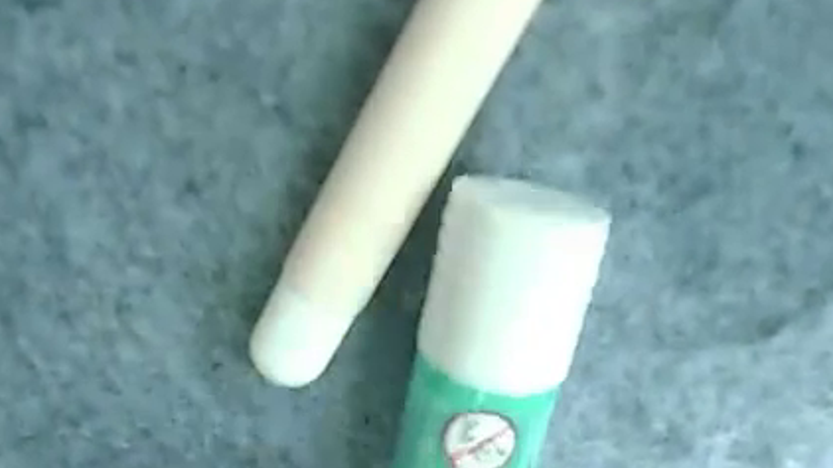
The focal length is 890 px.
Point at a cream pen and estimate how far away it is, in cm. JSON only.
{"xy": [405, 133], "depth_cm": 10.7}
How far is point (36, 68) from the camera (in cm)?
11.3
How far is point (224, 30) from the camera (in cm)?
11.0
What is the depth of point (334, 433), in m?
0.135
